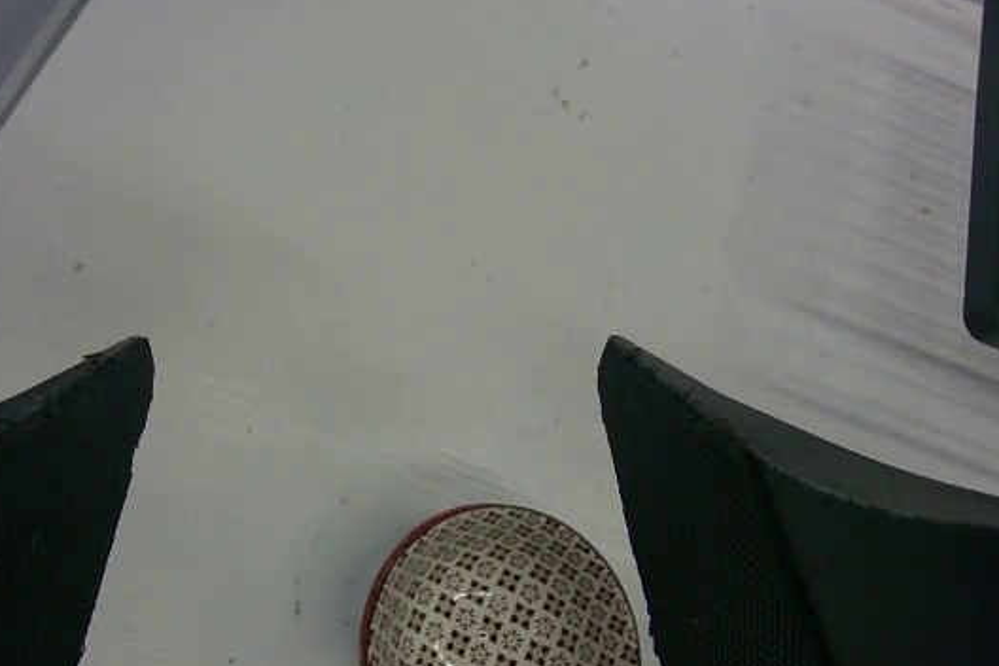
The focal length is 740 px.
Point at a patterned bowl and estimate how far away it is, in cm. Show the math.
Location: (498, 617)
Edges: (366, 613), (630, 613)
Apparent size = 630 - 366 = 264 px
Physical size ≈ 11.4 cm
Distance = focal length · physical size / apparent size = 740 · 11.4 / 264 = 32.0 cm
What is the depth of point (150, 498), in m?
0.371
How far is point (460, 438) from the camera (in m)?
0.404
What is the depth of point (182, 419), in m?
0.386
